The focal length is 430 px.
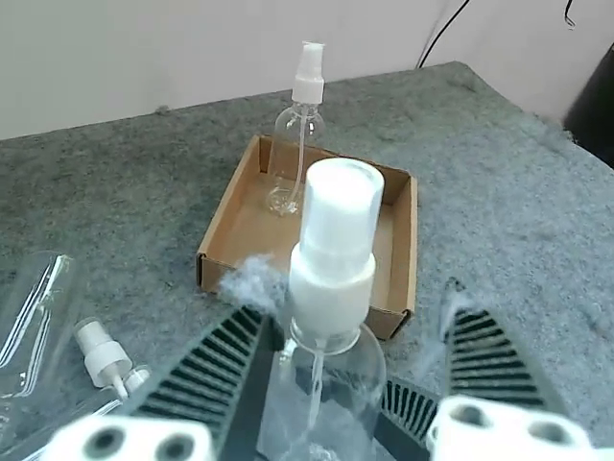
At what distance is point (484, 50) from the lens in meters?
0.671

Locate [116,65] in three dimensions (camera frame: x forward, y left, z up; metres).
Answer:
(0.416, 0.182, 0.155)

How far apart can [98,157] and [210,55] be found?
0.523 ft

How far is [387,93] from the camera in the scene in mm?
589

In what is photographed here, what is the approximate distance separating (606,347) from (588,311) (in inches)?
1.32

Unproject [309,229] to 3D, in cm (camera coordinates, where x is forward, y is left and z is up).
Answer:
(10.1, -0.1, 0.0)

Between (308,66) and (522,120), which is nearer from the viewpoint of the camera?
(308,66)

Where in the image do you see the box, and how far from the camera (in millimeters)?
(240, 225), 378 millimeters

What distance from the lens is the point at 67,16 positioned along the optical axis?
0.365 meters

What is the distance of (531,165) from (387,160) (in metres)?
0.181

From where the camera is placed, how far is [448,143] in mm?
524

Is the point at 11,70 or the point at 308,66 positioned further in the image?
the point at 11,70

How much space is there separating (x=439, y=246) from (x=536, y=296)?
0.090 meters

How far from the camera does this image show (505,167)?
0.506m

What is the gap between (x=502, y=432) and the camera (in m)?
0.072

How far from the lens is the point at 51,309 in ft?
0.977

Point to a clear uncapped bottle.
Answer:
(34, 306)

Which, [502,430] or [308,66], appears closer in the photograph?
[502,430]

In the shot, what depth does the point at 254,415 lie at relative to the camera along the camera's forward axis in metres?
0.096
